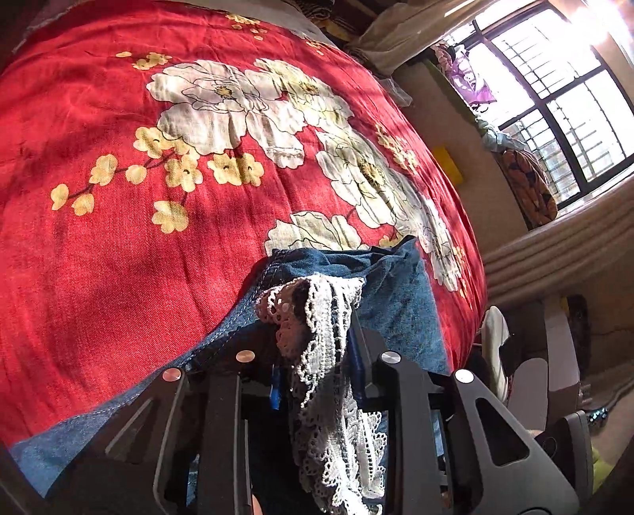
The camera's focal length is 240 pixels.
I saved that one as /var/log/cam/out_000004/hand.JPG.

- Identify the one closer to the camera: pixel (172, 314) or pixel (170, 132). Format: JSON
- {"value": "pixel (172, 314)"}
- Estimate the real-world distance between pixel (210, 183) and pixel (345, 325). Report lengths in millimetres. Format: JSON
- {"value_mm": 123}
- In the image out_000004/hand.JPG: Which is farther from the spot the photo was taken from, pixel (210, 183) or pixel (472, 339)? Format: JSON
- {"value": "pixel (472, 339)"}
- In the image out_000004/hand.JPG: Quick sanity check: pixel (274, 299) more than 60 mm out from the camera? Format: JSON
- {"value": true}
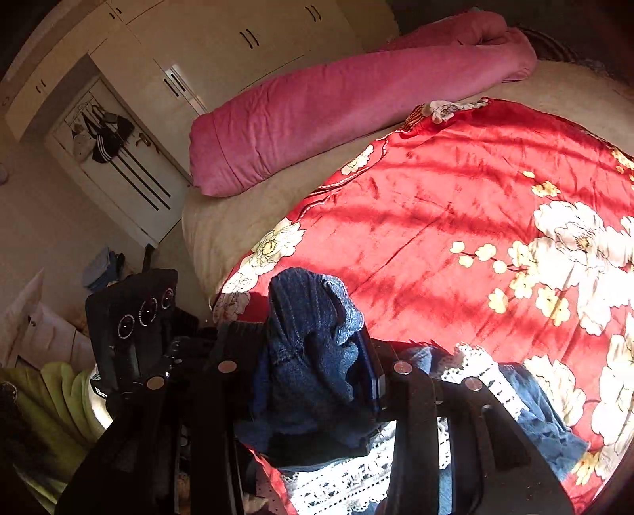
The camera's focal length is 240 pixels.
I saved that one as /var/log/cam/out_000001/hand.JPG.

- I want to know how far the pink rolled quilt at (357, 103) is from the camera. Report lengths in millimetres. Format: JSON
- {"value_mm": 472}
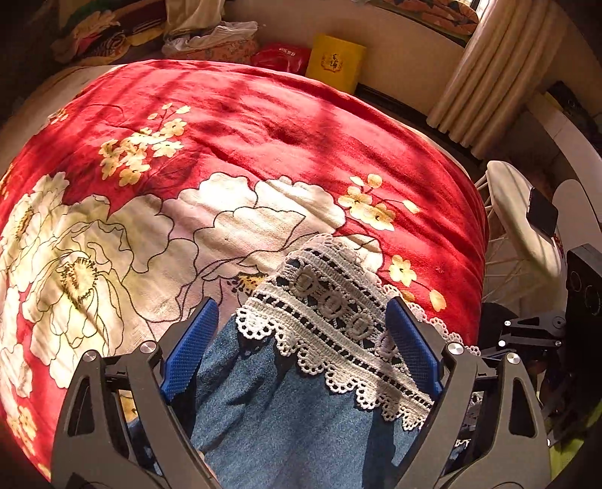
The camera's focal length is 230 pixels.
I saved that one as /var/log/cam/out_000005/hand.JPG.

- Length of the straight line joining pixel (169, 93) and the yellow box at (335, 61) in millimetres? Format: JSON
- {"value_mm": 1103}
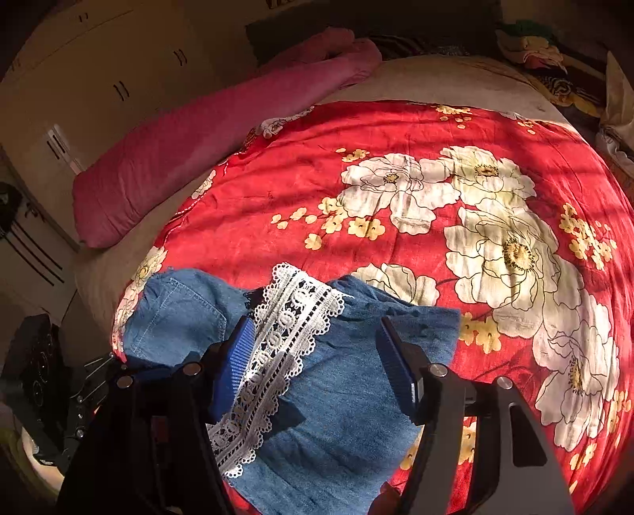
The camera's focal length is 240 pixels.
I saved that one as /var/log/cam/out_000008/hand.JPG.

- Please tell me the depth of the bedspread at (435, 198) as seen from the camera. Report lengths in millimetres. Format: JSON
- {"value_mm": 268}
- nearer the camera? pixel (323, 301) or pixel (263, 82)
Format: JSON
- {"value": "pixel (323, 301)"}
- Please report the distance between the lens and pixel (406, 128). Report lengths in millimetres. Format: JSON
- {"value_mm": 395}
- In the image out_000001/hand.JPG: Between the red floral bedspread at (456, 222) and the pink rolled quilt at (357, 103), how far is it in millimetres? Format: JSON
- {"value_mm": 393}
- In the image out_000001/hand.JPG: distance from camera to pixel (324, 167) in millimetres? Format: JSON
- {"value_mm": 516}
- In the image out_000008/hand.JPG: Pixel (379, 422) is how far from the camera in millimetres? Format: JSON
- {"value_mm": 139}
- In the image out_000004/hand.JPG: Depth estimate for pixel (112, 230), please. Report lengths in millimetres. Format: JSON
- {"value_mm": 98}
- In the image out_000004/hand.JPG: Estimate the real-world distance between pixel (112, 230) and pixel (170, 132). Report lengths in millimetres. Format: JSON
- {"value_mm": 85}
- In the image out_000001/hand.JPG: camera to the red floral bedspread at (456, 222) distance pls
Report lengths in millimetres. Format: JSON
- {"value_mm": 252}
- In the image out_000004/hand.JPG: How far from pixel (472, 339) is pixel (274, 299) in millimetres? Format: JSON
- {"value_mm": 364}
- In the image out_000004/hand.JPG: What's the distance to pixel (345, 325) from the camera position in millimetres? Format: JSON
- {"value_mm": 95}
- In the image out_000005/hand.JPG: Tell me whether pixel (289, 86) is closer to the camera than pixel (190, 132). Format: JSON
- {"value": false}
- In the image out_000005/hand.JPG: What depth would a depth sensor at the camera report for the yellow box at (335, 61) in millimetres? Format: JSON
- {"value_mm": 944}
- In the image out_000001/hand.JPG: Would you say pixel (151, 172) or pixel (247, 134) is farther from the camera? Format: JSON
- {"value": "pixel (151, 172)"}
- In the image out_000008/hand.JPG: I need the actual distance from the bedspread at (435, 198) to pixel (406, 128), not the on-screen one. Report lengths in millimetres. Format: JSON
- {"value_mm": 219}
